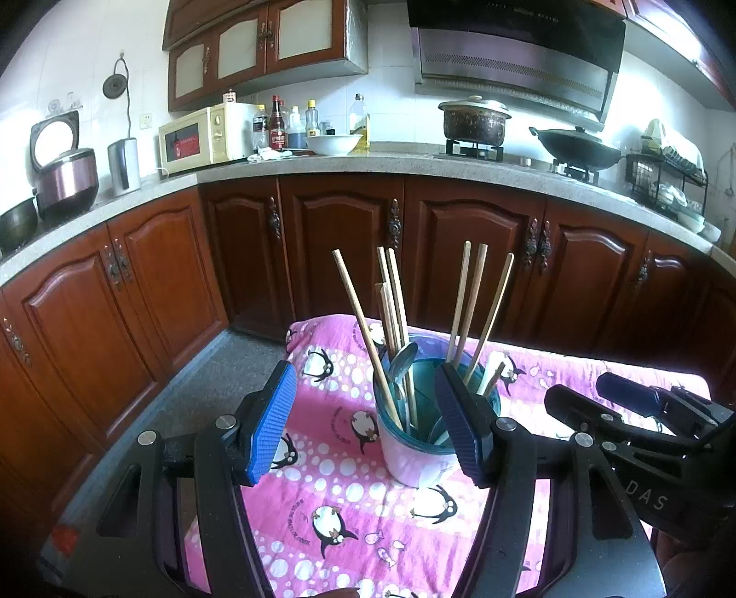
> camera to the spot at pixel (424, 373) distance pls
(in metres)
0.282 m
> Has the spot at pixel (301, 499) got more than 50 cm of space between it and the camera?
No
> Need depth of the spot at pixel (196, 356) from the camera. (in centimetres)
105.9 cm
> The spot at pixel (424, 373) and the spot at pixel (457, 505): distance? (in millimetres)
156 mm
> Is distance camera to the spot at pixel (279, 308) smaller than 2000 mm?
Yes
